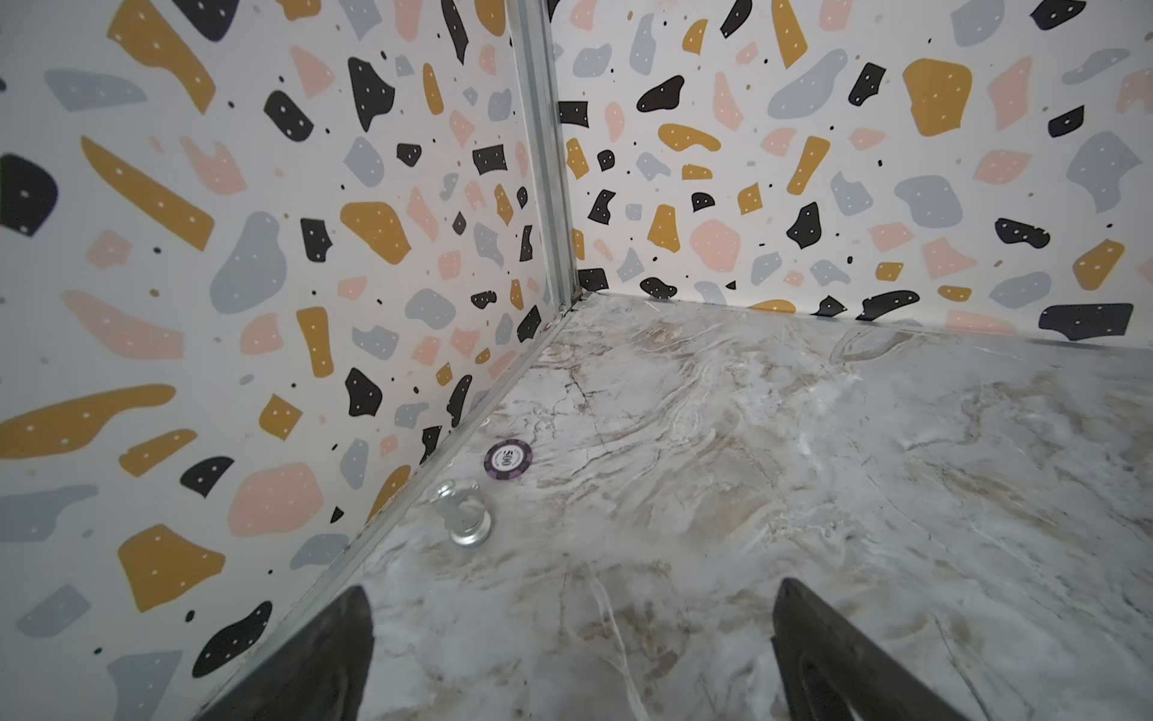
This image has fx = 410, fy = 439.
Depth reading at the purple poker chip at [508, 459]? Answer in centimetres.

The purple poker chip at [508, 459] appears at a camera distance of 33.1 cm.

